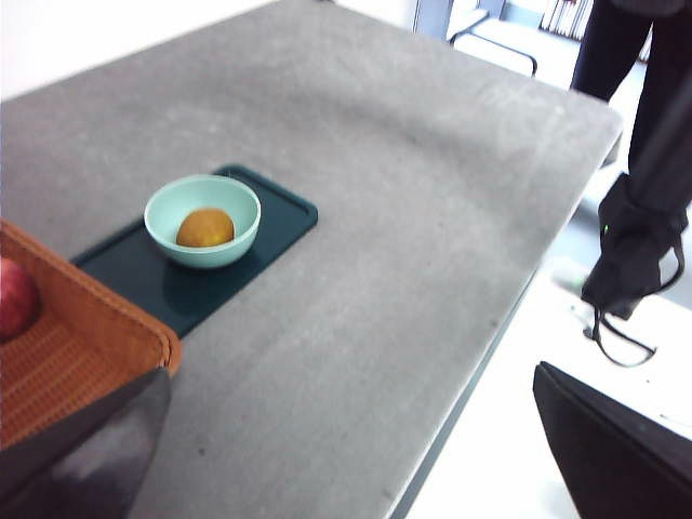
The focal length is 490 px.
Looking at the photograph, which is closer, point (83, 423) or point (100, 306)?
point (83, 423)

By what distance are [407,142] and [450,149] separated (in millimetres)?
69

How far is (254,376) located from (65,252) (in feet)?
0.90

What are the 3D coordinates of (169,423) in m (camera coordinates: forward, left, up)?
(0.429, 0.161, -0.142)

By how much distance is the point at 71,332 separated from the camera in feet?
1.54

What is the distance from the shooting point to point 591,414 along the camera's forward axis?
9.5cm

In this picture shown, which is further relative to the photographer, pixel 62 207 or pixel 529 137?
pixel 529 137

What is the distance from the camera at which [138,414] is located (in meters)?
0.11

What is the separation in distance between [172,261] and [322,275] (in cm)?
17.2

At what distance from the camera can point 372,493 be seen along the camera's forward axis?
40.5cm

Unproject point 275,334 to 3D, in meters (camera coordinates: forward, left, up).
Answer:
(0.504, 0.081, -0.077)

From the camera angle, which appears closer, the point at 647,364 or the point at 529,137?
the point at 647,364

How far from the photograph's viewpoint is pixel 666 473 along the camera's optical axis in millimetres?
76

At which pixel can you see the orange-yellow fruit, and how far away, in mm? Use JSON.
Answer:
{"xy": [207, 227], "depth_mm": 531}

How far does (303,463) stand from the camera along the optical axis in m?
0.42

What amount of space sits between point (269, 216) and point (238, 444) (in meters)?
0.30

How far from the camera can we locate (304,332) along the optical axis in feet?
1.67

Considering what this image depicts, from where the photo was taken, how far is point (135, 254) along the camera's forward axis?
22.13 inches
